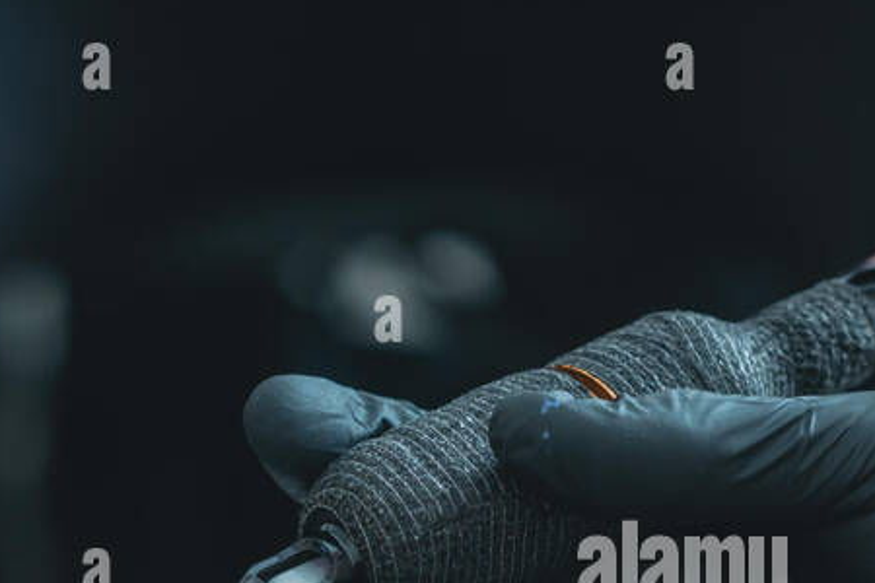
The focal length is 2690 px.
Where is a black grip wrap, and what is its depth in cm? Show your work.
Position in the image: (522, 537)
Edge pixels: (304, 527), (870, 300)
Apparent size = √((870 - 304)² + (527 - 300)²) = 610 px
Real size ≈ 10.1 cm
Distance = focal length · real size / apparent size = 2690 · 10.1 / 610 = 44.5 cm
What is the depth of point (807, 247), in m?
0.587
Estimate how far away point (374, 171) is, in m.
0.576
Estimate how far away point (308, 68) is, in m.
0.571
